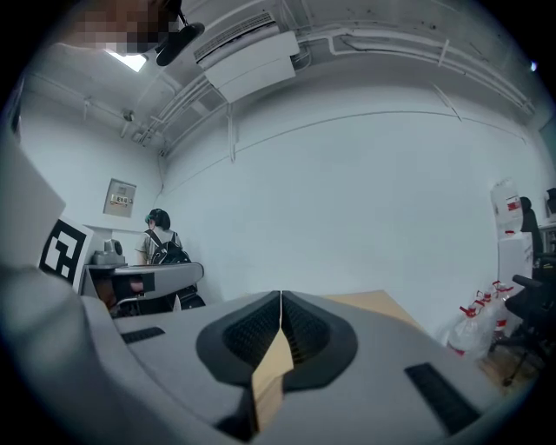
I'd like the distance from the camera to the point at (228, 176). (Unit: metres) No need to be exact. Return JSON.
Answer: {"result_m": 1.3}
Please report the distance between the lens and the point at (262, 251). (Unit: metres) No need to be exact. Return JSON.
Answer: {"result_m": 1.0}
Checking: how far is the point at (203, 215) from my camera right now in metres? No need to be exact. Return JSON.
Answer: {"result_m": 1.3}
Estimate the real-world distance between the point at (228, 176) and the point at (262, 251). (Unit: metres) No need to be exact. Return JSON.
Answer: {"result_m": 0.8}
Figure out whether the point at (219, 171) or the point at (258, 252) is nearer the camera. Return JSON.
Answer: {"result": "point at (258, 252)"}
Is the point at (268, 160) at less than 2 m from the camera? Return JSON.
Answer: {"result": true}
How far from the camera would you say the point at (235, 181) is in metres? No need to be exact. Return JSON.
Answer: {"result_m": 1.2}
